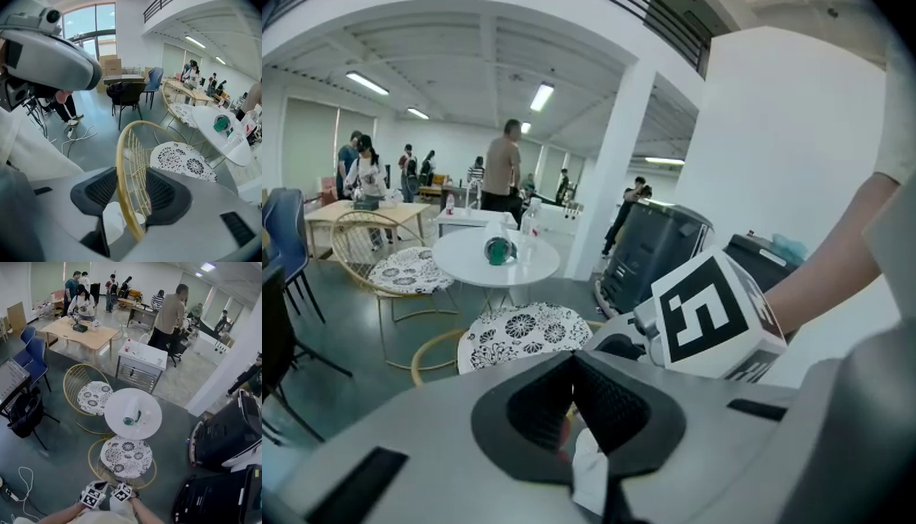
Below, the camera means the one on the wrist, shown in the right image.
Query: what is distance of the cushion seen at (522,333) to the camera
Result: 53.4 centimetres
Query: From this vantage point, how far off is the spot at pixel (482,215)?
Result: 142.1 centimetres
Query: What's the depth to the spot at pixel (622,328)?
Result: 17.6 centimetres
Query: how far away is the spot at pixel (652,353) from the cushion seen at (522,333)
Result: 51.4 centimetres
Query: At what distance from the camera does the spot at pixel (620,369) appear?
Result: 8.1 centimetres
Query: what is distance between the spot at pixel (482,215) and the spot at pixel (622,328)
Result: 168.7 centimetres
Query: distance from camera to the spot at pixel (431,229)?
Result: 242.4 centimetres
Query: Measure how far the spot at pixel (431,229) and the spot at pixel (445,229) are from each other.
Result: 208.5 centimetres
